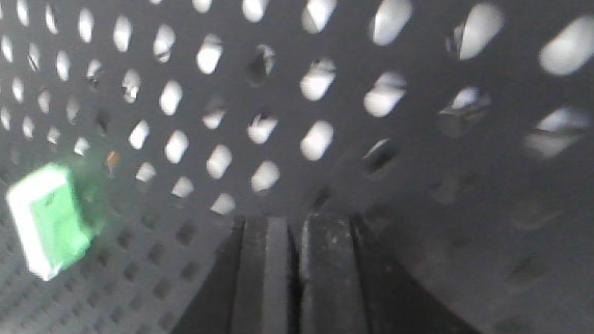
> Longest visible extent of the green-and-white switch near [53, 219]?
~38 millimetres
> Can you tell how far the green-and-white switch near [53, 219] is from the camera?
~183 millimetres
